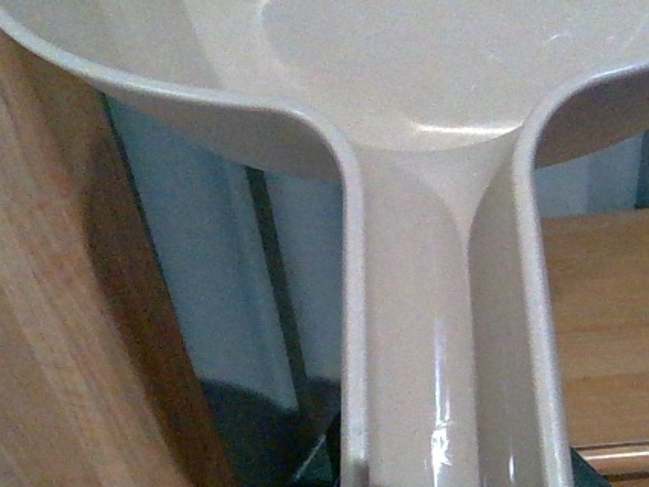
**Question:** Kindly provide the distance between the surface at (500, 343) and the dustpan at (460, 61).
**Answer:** Just about 0.111m.

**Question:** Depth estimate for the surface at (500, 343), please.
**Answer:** 0.084m, roughly.

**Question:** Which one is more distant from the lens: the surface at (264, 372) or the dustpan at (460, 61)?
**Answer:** The farther one is the surface at (264, 372).

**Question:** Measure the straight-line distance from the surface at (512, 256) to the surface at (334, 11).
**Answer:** About 0.126m, straight-line.

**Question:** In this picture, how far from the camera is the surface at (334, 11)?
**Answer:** 0.184m from the camera.

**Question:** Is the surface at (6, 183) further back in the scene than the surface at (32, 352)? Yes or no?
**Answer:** No.

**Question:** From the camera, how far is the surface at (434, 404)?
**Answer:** Close to 0.089m.

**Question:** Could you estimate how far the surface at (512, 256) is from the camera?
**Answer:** 0.082m or so.

